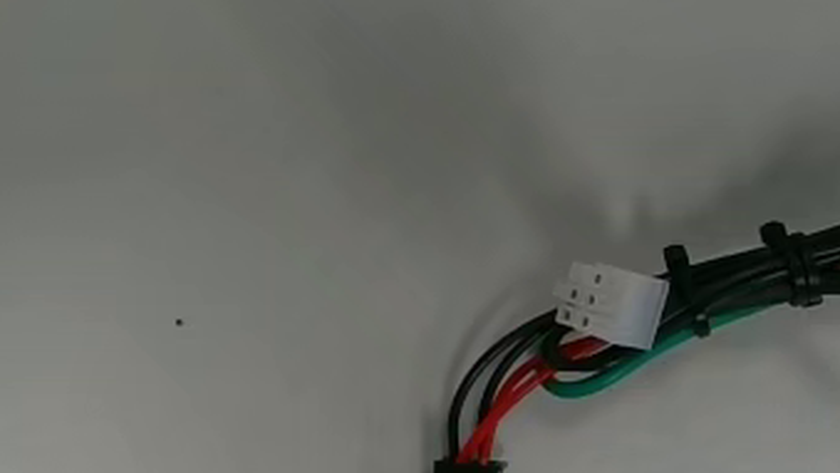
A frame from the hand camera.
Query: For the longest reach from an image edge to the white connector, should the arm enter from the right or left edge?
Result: Left.
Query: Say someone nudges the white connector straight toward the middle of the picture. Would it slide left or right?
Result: Left.
